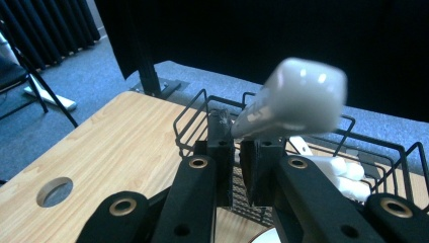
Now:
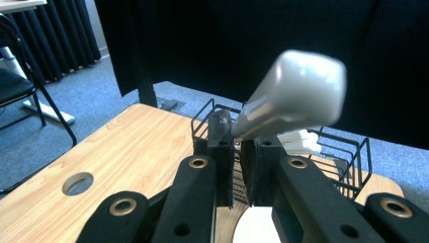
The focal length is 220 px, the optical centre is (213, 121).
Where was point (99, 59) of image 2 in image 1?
[99, 39]
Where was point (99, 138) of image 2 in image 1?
[82, 134]
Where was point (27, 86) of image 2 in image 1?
[20, 73]
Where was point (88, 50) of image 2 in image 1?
[86, 30]
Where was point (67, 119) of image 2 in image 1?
[67, 106]
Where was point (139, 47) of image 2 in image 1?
[135, 24]
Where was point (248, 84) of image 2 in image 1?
[255, 61]
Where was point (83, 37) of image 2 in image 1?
[79, 17]
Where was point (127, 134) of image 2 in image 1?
[114, 128]
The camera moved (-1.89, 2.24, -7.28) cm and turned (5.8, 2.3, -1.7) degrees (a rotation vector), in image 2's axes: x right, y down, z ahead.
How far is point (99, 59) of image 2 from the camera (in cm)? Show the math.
Match in image 1: (99, 39)
Lens distortion: small
With the camera's turn undone = (99, 39) rotated by (-5.8, -2.3, 1.7) degrees = (94, 59)
Shift in x = 94 − 99 = -5 px, too small to triangulate
Depth ≈ 224.9 cm
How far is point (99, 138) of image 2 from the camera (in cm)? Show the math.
Match in image 1: (82, 134)
Lens distortion: small
With the camera's turn undone = (82, 134) rotated by (-5.8, -2.3, 1.7) degrees = (68, 153)
Shift in x = 68 − 99 = -31 px
Pixels from centre = 68 − 213 = -145 px
Depth = (focal length × move right − pixels from centre × move ahead) / shift = (220 × (-1.89) − (-145) × (-7.28)) / (-31) = (-415.8 − 1055.6) / (-31) = -1471.4 / (-31) = 47.5 cm
